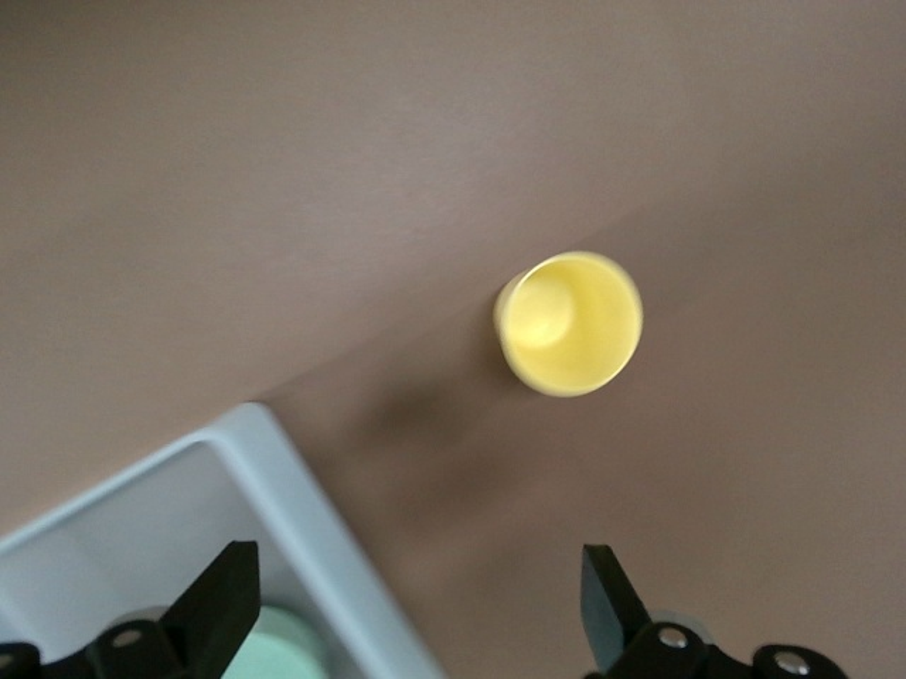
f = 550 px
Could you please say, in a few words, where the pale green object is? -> Inside the grey bin
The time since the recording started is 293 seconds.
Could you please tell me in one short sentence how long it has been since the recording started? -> It has been 293 seconds since the recording started.
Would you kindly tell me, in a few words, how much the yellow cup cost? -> Can't tell from the photo
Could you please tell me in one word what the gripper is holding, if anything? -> Nothing
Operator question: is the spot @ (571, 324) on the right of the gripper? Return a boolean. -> True
